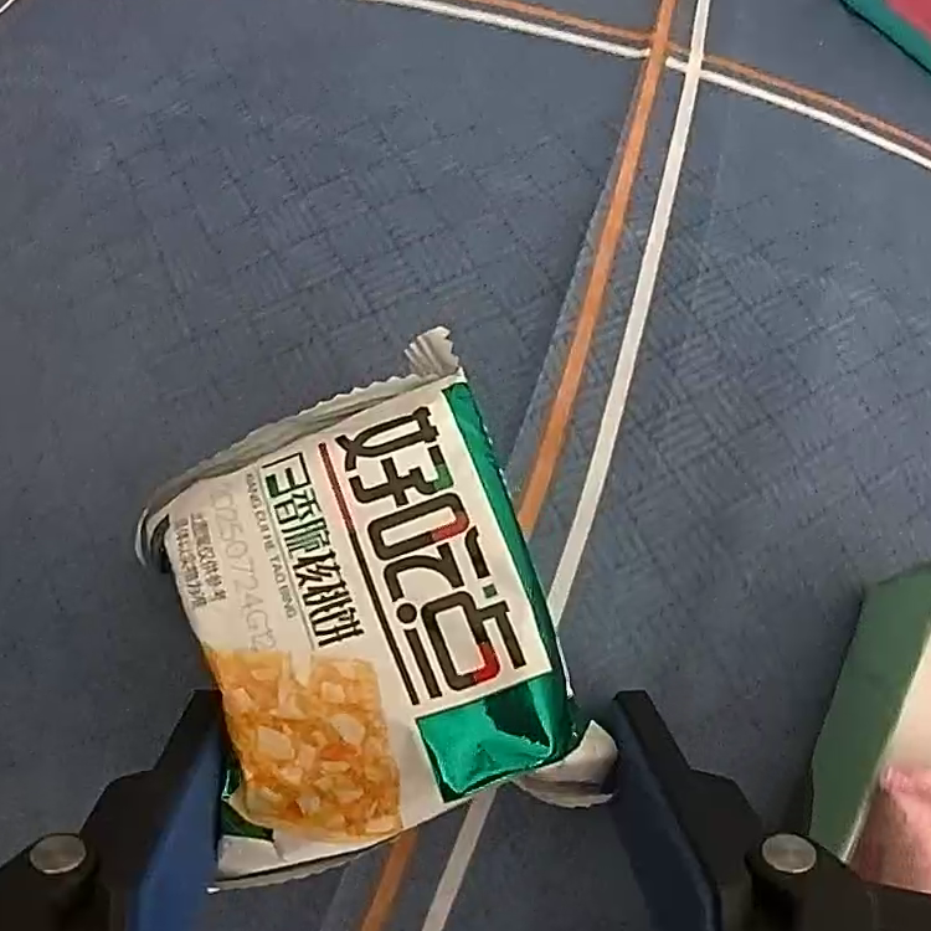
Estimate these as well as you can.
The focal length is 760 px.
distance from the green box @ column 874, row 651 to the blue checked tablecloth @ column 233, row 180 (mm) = 158
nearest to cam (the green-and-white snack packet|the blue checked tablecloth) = green-and-white snack packet
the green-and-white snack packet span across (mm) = 48
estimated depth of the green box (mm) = 113
